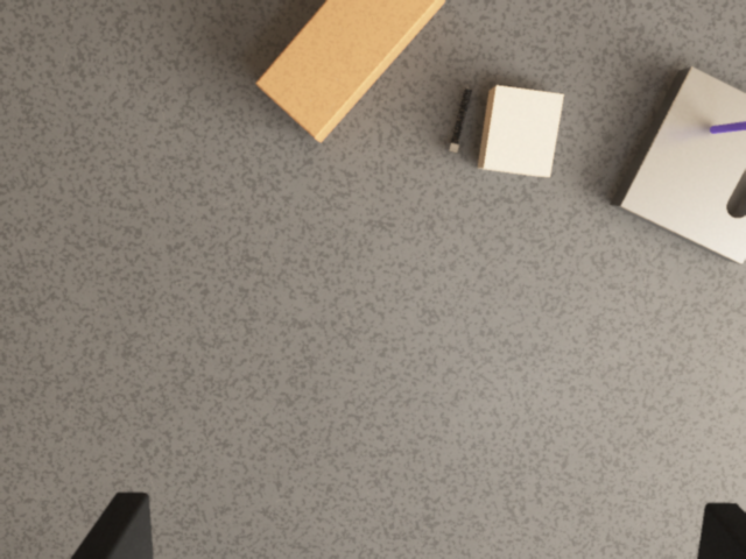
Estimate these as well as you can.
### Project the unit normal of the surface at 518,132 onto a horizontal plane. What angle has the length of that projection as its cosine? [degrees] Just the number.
90

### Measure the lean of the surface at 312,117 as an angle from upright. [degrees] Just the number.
90

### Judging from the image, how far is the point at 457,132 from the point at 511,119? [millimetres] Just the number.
31

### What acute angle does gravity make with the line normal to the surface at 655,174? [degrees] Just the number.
0

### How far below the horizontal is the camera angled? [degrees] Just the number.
81

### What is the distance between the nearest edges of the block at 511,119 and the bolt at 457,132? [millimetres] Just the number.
10

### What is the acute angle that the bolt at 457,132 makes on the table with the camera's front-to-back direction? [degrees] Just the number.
15

